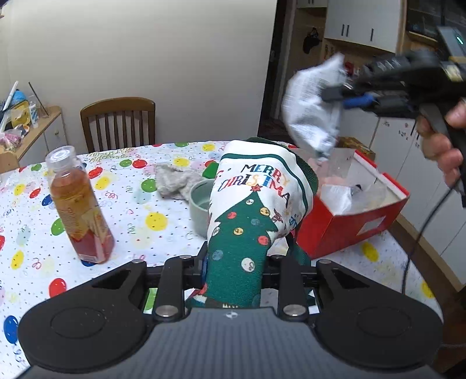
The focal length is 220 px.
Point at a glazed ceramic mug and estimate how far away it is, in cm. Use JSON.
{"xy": [199, 194], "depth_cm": 37.0}
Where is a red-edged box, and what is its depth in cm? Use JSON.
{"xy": [324, 233], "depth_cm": 29.9}
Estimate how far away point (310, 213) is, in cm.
32.7
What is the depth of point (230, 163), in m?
0.144
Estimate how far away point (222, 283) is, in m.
0.088
